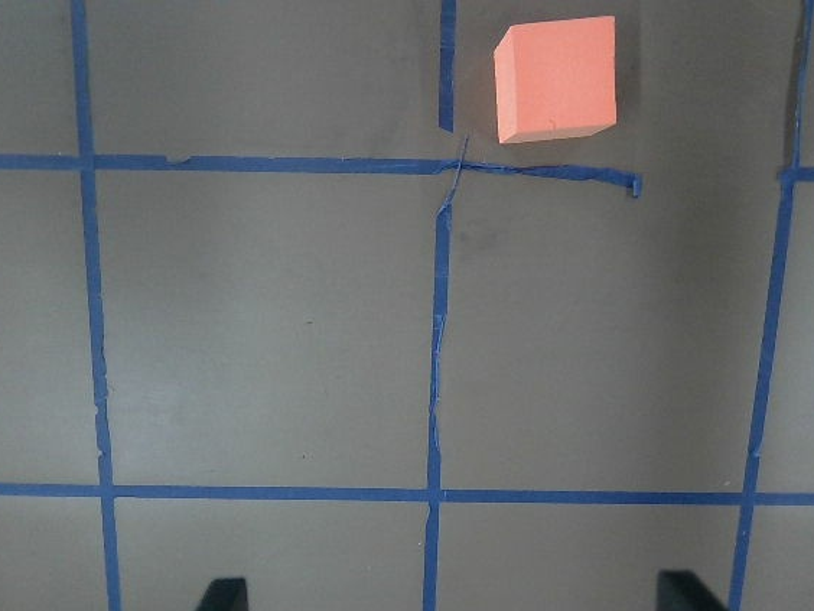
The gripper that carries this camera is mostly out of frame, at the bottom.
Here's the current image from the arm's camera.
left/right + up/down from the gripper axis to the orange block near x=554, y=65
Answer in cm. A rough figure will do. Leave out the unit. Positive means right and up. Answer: (+8, +20)
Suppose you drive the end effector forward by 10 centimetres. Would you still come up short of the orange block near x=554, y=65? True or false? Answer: true
